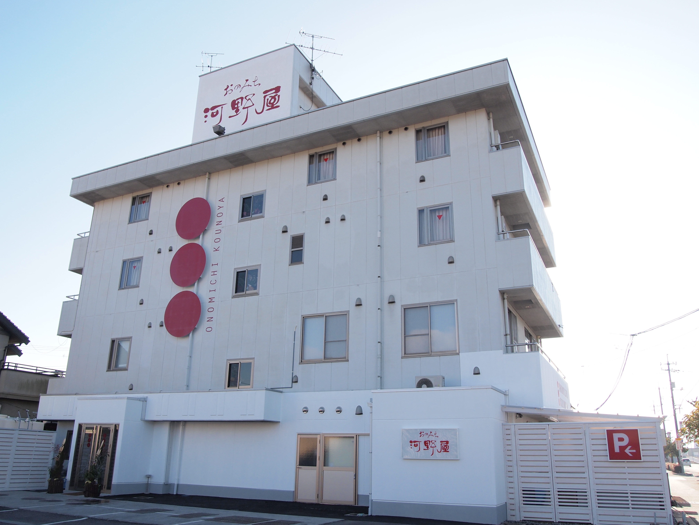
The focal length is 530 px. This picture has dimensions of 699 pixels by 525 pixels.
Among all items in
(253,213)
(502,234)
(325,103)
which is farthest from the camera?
(325,103)

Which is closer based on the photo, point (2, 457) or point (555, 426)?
point (555, 426)

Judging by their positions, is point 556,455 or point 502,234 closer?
point 556,455

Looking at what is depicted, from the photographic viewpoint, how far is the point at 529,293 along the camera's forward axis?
16594 millimetres

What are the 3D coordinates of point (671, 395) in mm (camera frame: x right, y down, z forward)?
(40238, 16639, 65812)

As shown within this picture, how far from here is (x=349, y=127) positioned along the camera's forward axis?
19.4 m

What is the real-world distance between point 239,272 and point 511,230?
35.9 ft

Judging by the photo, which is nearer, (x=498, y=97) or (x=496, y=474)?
(x=496, y=474)

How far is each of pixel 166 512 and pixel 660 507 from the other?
41.1ft

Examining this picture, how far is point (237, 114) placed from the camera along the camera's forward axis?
2505cm

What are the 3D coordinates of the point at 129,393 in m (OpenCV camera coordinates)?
(-8.80, 5.23, 21.06)

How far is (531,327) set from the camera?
22.5 meters

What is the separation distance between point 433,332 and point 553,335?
10.6 m

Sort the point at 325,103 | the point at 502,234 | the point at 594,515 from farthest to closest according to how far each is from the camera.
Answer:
the point at 325,103 > the point at 502,234 > the point at 594,515

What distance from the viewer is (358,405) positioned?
54.4 ft

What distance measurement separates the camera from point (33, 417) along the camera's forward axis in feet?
103

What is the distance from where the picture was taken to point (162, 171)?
74.8 ft

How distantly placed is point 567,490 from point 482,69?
42.3 feet

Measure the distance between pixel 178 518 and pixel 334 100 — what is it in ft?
70.6

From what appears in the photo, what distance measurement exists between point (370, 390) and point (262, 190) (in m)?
9.44

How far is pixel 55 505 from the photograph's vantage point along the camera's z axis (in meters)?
15.4

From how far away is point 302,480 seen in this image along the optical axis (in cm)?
1677

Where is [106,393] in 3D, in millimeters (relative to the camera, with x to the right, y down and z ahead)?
(-10006, 5373, 21703)
